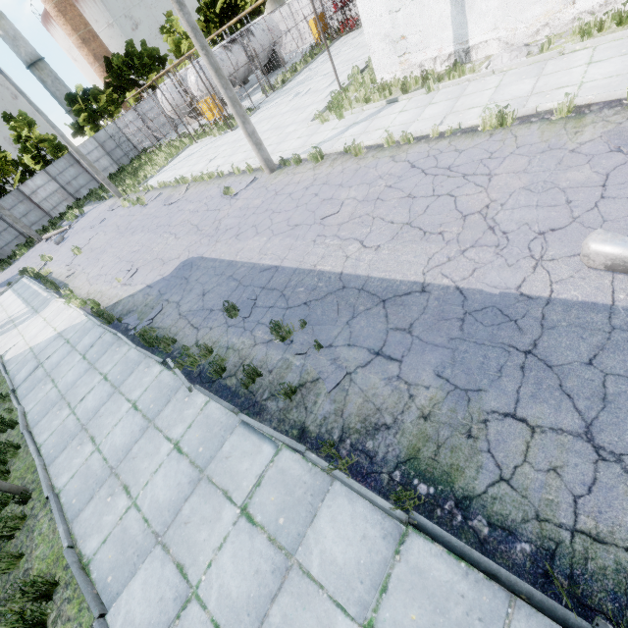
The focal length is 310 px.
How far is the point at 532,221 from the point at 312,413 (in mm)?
4878

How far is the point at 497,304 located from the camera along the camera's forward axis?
4.62m

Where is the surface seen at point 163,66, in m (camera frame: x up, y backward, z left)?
(30.45, -38.59, 18.51)

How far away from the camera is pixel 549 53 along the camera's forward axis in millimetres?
8617

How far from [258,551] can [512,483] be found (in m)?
3.06

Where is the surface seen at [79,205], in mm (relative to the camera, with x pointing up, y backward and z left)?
(10052, -29109, 21696)

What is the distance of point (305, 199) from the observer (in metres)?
9.70

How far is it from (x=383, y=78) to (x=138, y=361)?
13.9 metres

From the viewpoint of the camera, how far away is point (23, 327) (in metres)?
13.9

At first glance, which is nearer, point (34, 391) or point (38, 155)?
point (34, 391)

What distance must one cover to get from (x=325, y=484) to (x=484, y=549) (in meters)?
1.82

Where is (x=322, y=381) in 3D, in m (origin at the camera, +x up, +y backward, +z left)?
(-1.09, -5.11, -0.14)

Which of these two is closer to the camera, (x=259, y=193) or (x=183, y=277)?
(x=183, y=277)

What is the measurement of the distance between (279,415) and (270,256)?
15.3 feet

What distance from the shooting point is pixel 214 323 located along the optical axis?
297 inches

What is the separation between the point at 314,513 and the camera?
12.8 ft

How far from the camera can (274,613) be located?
3426 mm

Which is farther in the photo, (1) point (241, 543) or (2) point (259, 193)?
(2) point (259, 193)

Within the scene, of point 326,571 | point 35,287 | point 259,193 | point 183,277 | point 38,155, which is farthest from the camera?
point 38,155

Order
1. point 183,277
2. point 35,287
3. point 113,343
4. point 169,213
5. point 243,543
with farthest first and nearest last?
point 35,287
point 169,213
point 183,277
point 113,343
point 243,543

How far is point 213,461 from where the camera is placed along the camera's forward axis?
4969 mm

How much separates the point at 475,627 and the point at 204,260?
9.88 meters

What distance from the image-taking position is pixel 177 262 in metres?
10.9
